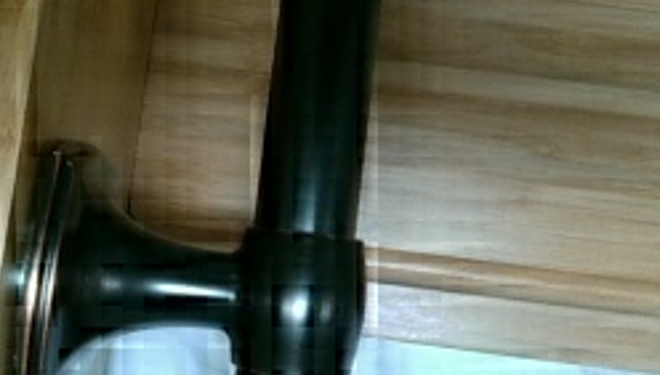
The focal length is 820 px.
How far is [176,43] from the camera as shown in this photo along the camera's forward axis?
0.229 m

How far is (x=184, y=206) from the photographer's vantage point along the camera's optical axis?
228 mm

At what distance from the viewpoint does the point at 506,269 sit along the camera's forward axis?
9.04 inches

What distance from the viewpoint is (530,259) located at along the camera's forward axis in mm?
230

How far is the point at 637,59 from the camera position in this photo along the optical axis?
0.760ft

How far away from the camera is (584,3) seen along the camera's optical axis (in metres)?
0.232

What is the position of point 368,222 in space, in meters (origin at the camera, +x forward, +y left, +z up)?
(0.230, -0.011, -0.010)

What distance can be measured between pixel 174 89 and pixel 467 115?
82 mm

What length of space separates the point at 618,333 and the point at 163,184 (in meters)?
0.130

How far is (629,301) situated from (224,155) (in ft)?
0.381

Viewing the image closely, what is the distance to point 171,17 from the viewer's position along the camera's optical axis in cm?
22.9

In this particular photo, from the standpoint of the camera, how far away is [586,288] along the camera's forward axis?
0.753 feet

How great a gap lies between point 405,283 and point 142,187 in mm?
78

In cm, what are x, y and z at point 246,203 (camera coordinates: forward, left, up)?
(22.8, 2.3, -0.4)

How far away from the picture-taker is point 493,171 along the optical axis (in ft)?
0.755

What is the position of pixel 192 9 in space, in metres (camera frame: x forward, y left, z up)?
(0.230, 0.039, 0.051)

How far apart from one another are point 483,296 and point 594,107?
6.0 centimetres
